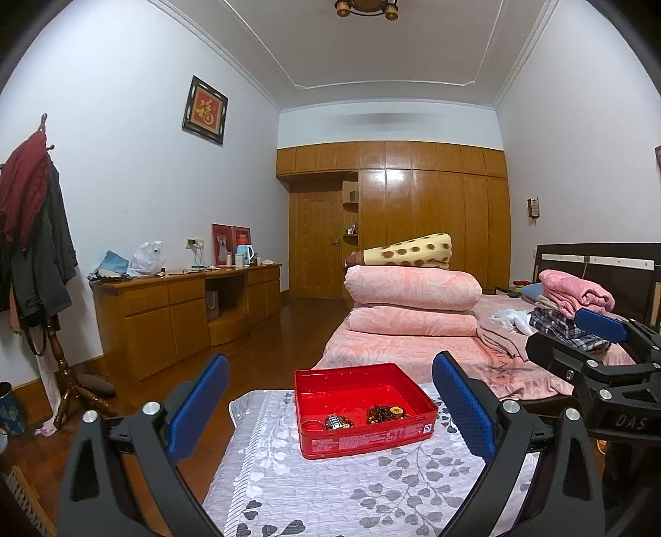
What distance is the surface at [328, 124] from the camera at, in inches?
136.1 inches
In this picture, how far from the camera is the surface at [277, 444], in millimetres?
378 millimetres
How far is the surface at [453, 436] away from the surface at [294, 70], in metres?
3.795 metres
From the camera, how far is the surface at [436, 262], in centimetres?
114.9 centimetres
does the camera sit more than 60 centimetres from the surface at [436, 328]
Yes
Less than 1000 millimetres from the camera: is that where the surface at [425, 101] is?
No
